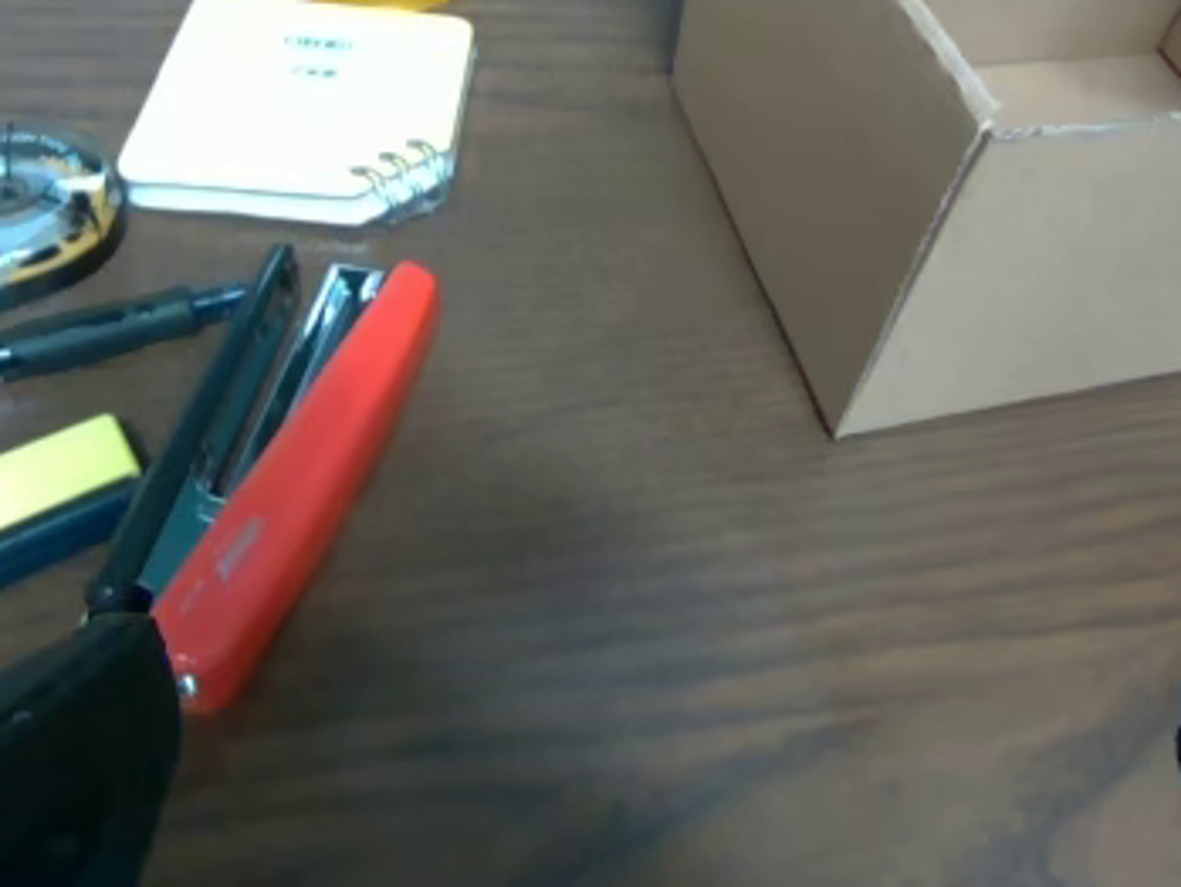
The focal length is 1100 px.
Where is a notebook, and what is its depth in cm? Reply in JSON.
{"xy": [299, 120], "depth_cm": 28.8}
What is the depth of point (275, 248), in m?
0.26
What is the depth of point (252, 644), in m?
0.20
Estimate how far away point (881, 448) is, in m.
0.27
